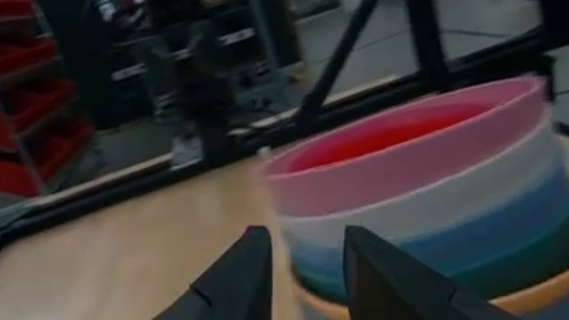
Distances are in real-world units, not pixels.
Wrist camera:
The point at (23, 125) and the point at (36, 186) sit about 0.36 m from each other.
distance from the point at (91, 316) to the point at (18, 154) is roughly 2.56 m
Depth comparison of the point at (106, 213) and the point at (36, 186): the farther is the point at (36, 186).
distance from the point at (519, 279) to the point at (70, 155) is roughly 3.32 m
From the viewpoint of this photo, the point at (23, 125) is 2.71 m away.
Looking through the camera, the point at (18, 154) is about 2.66 m away.
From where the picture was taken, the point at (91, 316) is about 0.46 m away.
